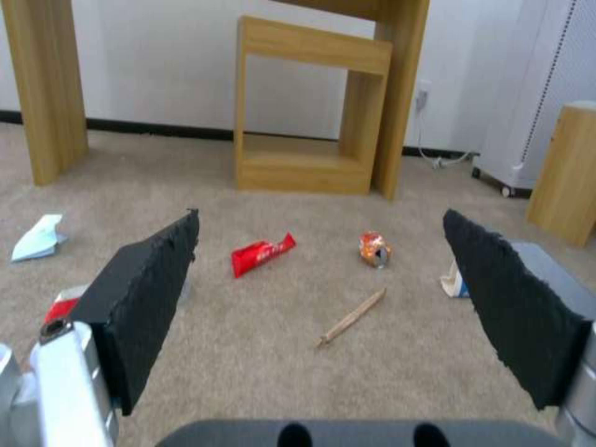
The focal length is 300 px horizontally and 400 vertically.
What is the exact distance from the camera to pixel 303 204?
1163 millimetres

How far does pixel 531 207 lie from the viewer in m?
1.34

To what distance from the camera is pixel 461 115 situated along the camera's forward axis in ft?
6.61

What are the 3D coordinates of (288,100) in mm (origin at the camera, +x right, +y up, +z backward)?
(-63, 536, -1730)

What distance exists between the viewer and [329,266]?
2.808 feet

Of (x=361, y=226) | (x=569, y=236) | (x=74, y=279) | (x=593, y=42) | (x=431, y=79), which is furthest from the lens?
(x=431, y=79)

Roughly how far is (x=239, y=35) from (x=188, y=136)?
0.69 meters

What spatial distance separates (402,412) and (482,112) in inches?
80.08

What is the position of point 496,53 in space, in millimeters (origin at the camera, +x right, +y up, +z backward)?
(1298, 840, -1937)

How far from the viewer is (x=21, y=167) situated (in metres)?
1.09

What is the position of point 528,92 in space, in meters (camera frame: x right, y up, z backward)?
(1.157, 0.495, -1.483)

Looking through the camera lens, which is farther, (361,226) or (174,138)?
(174,138)

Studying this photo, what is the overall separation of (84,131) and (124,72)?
362 millimetres

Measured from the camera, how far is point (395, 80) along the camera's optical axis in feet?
4.07

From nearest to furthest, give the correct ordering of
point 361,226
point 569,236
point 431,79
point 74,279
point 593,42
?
point 74,279
point 361,226
point 569,236
point 593,42
point 431,79

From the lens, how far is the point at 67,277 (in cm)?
67.7

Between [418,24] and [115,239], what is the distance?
116.2 cm

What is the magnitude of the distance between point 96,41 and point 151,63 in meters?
0.25

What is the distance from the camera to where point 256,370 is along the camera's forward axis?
0.56 meters

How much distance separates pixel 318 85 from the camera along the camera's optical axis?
1.74 m

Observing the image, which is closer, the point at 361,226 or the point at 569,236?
the point at 361,226

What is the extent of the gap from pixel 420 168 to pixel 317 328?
4.658 ft

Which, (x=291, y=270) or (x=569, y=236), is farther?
(x=569, y=236)
